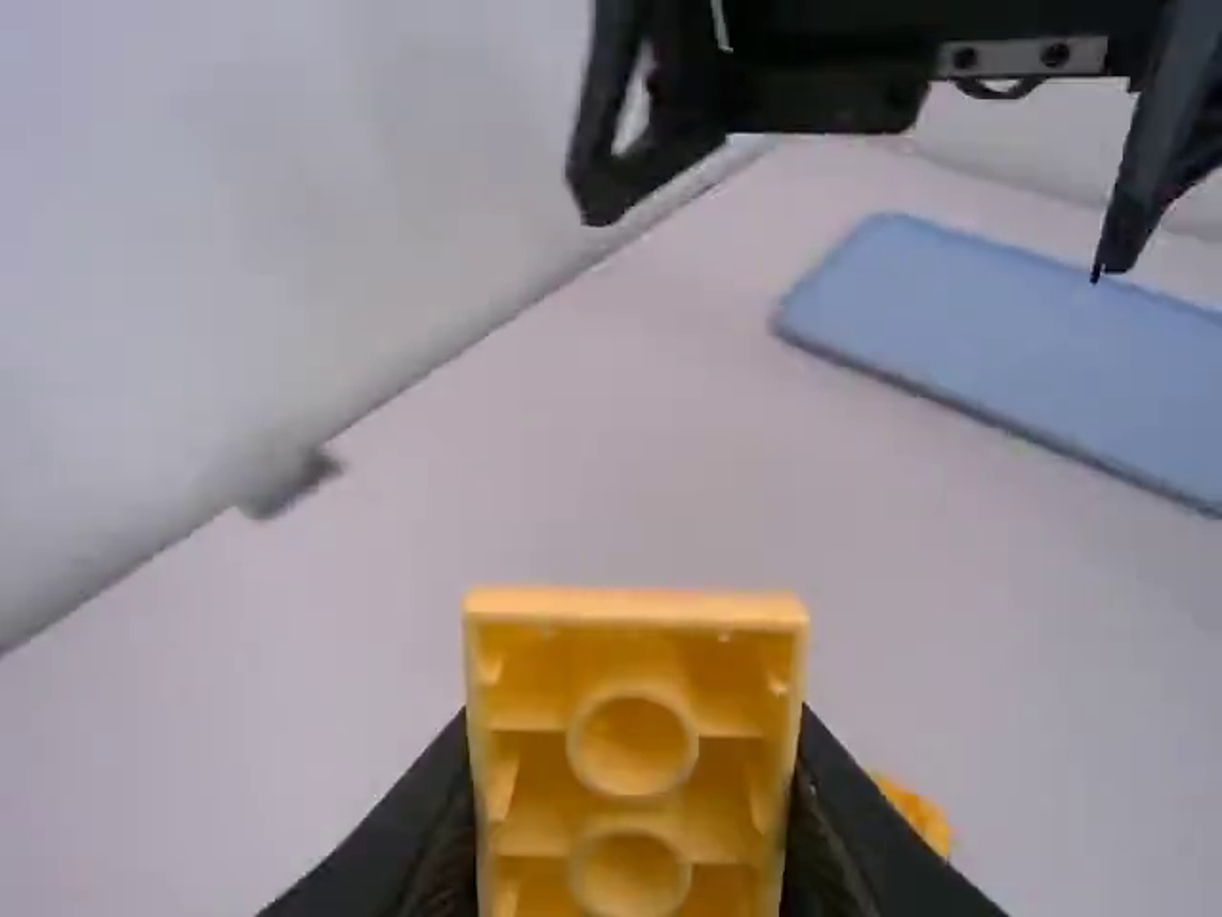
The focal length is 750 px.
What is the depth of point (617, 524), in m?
0.476
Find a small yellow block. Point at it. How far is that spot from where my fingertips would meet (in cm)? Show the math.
Where the fingertips would meet: at (631, 736), depth ≈ 9.5 cm
Small yellow block: at (634, 717), depth ≈ 6.9 cm
Forward = object depth − fingertip depth = 6.9 − 9.5 = -2.6 cm
Right of the fingertips ≈ 0.0 cm
Down from the fingertips ≈ -1.1 cm
Total distance = √(forward² + right² + down²) = √((-2.6)² + 0.0² + (-1.1)²) = 2.8 cm
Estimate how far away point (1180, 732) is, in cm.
38.7
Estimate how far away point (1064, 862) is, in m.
0.339
